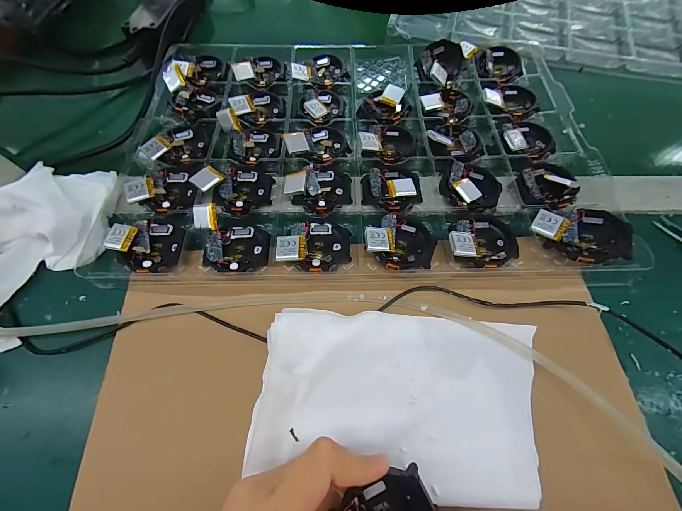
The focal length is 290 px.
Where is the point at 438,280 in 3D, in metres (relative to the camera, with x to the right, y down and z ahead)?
(0.079, 0.020, 0.237)

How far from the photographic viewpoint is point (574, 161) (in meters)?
0.273

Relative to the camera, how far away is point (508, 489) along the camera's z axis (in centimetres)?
17.4

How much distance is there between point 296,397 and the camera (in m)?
0.199

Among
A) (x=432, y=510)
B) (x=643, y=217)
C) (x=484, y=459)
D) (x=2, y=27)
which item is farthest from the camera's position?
(x=2, y=27)

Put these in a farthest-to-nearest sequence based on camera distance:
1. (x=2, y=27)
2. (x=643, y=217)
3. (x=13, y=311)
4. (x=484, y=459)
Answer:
(x=2, y=27) → (x=643, y=217) → (x=13, y=311) → (x=484, y=459)

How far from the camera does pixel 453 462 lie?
7.17 inches

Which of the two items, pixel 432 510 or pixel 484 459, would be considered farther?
pixel 484 459

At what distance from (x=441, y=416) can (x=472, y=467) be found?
3.1cm

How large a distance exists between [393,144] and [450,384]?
230 mm

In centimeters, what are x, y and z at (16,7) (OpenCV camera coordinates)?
(-40.2, -30.8, 36.3)

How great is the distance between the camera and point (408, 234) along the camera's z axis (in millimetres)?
250

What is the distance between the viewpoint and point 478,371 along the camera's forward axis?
0.206 m

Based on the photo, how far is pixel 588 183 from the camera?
263mm

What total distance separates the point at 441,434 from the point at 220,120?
1.095ft

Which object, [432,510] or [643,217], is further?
[643,217]

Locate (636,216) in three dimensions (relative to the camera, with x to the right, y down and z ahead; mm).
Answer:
(272, -36, 270)

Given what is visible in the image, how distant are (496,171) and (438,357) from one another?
192mm

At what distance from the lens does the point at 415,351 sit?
0.211 meters

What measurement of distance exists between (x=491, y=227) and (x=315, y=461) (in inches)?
8.65

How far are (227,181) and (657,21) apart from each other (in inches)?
24.00

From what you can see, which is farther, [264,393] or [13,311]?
[13,311]

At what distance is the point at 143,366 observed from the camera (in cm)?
21.2
